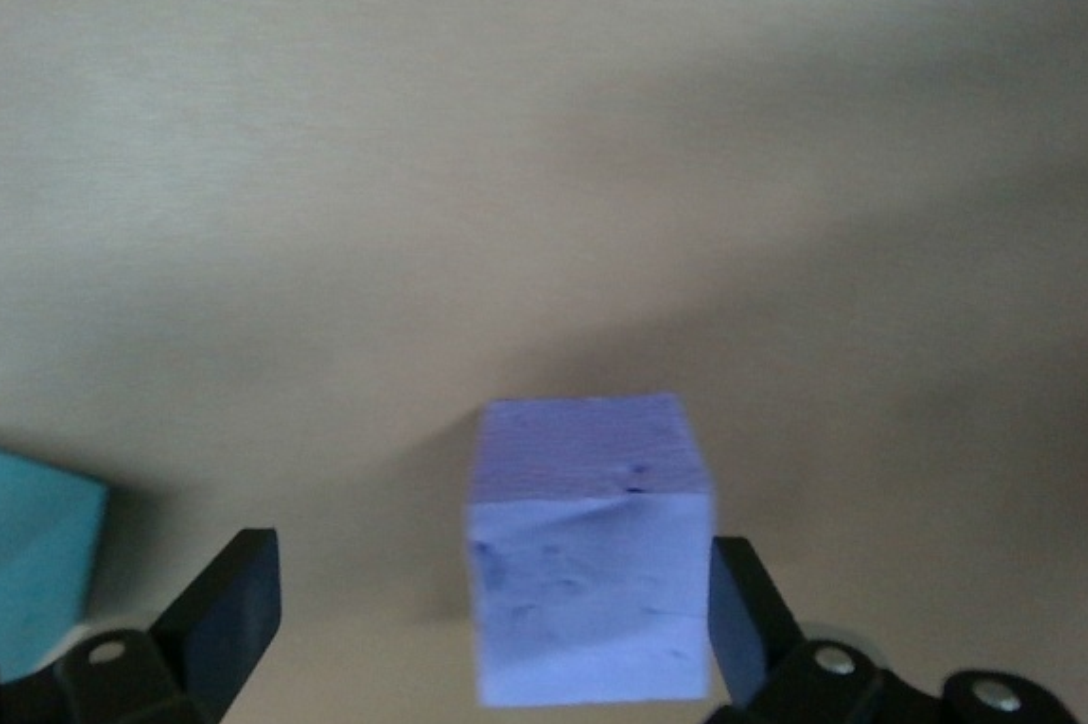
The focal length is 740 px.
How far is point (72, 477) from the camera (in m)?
0.238
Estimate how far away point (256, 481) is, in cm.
23.9
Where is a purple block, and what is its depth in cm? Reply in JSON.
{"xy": [593, 520], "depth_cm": 17.5}
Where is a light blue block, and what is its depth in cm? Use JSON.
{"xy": [16, 524], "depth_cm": 21.1}
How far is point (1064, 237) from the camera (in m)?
0.216
